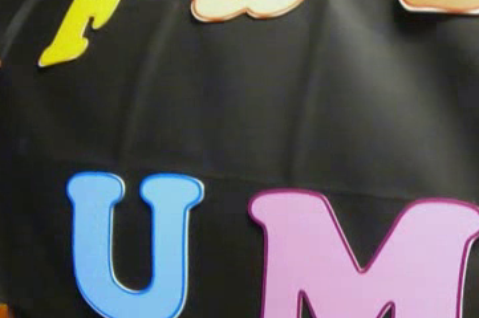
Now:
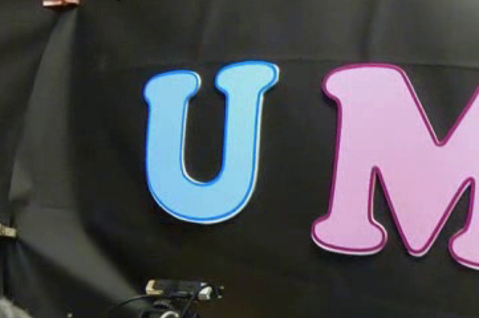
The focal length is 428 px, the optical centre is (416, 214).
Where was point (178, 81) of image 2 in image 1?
[101, 184]
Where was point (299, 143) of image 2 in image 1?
[227, 260]
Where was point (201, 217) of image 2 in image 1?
out of view
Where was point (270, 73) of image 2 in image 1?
[194, 190]
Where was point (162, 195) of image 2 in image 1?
[94, 298]
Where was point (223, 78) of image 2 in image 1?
[147, 189]
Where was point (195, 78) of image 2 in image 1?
[119, 184]
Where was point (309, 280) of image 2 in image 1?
out of view
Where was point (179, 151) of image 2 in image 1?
[108, 257]
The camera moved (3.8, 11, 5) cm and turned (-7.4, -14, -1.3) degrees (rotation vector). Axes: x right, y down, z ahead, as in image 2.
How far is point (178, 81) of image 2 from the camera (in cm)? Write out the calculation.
In image 1: (101, 184)
Lens distortion: too large to triangulate
Estimated depth ≈ 64.2 cm
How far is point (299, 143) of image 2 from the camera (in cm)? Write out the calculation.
In image 1: (227, 260)
Lens distortion: too large to triangulate
Estimated depth ≈ 61.3 cm
